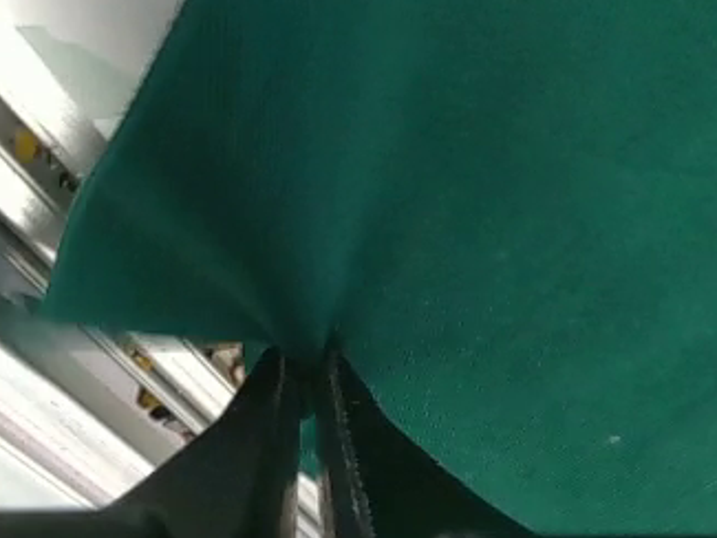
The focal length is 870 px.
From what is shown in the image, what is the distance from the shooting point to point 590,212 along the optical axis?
12.9cm

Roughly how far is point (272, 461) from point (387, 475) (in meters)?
0.020

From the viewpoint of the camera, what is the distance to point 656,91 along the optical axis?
11.5 cm

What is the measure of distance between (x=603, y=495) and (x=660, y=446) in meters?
0.019

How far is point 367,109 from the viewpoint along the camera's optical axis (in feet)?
0.373

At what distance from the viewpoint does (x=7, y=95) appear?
110mm

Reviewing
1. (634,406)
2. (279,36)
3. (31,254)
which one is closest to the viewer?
(279,36)

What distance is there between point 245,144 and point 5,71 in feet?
0.104

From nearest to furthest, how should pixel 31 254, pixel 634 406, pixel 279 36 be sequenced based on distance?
pixel 279 36 < pixel 31 254 < pixel 634 406

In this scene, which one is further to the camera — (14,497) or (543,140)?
(14,497)

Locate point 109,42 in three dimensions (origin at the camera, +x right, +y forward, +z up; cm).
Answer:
(-3.1, 10.6, 2.8)

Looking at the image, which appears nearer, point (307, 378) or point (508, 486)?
point (307, 378)

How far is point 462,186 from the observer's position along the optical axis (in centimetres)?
12.5

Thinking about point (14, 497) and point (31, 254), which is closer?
point (31, 254)

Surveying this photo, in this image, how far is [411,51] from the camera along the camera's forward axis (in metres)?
0.108

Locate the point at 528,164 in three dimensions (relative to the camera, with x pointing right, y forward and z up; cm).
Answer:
(2.4, 12.3, 1.5)

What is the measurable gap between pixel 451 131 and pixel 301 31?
2.5cm

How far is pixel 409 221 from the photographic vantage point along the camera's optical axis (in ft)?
0.422

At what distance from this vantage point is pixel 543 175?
4.88 inches

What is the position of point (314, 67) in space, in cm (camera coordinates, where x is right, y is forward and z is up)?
(-0.6, 10.9, 2.5)

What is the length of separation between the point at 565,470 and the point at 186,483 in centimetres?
11.2

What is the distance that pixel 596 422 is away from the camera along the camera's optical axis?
16.9 centimetres
